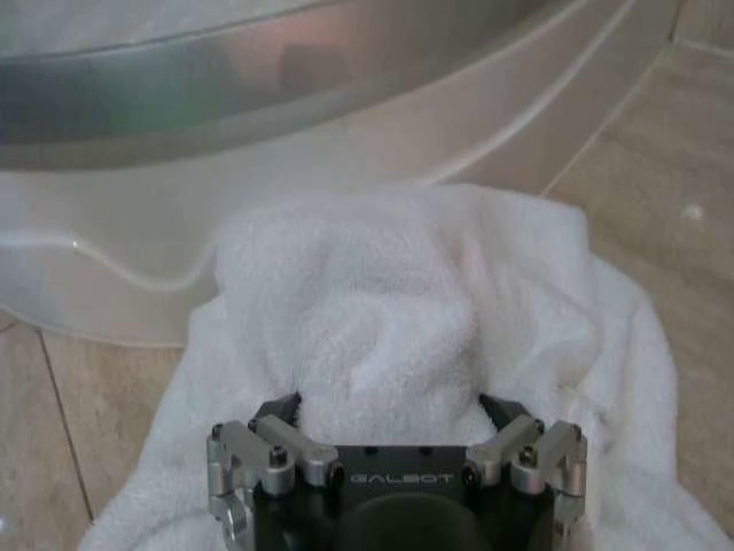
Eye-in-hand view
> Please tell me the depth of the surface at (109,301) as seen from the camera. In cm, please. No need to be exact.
Roughly 34 centimetres.
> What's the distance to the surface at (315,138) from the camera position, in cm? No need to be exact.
Roughly 28 centimetres.
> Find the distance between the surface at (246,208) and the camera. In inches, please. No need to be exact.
Roughly 12 inches.
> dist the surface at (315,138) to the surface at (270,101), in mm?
Roughly 38 millimetres.
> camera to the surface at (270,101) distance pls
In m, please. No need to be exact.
Roughly 0.26 metres.
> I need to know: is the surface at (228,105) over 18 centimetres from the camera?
Yes.
